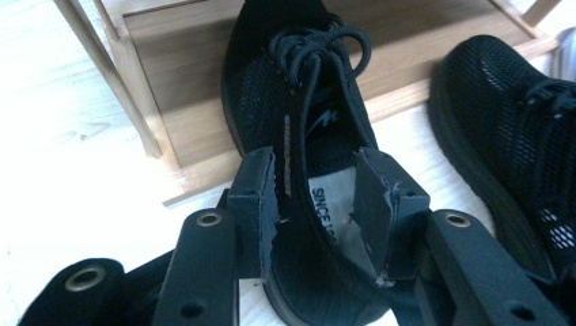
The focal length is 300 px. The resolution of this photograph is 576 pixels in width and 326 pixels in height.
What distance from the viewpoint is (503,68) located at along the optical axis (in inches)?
9.44

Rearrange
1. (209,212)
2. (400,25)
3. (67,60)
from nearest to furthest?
(209,212)
(67,60)
(400,25)

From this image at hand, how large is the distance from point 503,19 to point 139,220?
460 mm

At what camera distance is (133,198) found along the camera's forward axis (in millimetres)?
219

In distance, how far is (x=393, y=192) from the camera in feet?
0.26

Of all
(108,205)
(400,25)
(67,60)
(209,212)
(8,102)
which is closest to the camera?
(209,212)

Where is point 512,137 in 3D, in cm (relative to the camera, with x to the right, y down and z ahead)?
(16.2, -1.8, 21.1)

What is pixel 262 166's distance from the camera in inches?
3.63

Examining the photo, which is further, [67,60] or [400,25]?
[400,25]

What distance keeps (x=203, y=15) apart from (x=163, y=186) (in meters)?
0.20

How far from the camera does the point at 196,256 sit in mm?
60

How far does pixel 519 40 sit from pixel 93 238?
0.48 m

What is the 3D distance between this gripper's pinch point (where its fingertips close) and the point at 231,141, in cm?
14.4

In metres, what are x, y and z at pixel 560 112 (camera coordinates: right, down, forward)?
(0.179, -0.034, 0.193)

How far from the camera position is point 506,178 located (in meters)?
0.22

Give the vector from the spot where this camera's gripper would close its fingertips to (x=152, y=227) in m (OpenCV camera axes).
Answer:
(-0.107, 0.039, 0.097)

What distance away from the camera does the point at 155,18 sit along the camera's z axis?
0.990ft

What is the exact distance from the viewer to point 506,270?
0.06m

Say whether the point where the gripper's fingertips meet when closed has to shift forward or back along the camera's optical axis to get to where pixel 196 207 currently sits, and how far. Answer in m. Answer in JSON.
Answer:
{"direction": "forward", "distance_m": 0.108}

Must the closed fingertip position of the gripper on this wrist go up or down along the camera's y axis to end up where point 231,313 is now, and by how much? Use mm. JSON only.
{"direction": "down", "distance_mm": 17}

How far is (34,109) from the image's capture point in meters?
0.24

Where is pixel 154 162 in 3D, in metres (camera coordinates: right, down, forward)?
(-0.102, -0.001, 0.224)

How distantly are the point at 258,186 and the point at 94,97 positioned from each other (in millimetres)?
246

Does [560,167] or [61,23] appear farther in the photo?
[61,23]

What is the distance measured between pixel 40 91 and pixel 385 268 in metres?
0.31

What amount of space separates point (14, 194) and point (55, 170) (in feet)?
0.10

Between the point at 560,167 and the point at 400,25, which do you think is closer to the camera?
the point at 560,167
